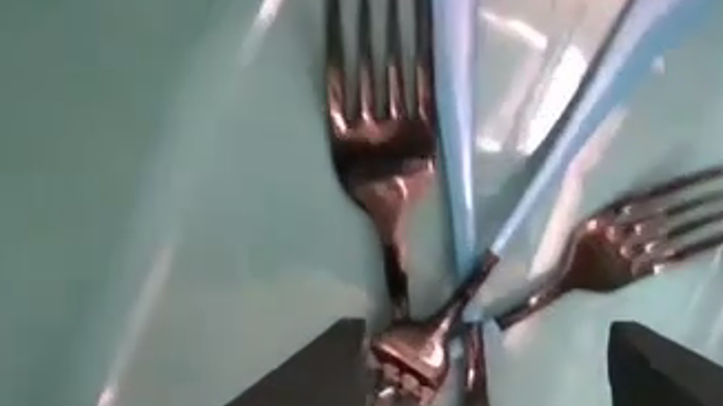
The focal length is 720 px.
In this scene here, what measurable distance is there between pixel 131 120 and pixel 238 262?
42mm

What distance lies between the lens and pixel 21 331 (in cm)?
17.9

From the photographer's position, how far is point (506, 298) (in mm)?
184

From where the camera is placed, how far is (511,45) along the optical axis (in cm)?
17.5

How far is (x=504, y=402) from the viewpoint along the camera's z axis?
0.188m

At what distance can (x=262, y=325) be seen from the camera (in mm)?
183

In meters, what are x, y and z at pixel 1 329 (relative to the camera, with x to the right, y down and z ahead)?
(-0.086, 0.030, 0.179)

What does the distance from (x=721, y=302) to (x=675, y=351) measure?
4.49 inches

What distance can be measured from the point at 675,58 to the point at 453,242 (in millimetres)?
73

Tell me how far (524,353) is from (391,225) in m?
0.050

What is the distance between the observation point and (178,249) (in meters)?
0.180

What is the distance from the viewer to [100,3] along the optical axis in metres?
0.168

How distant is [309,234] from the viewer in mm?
181

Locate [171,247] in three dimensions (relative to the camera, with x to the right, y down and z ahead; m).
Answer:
(-0.046, 0.011, 0.179)

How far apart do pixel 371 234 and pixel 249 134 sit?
0.126 ft

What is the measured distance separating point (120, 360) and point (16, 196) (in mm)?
46

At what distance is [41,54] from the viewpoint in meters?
0.171

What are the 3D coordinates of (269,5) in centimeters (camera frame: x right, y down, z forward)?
(-2.1, -4.6, 17.0)
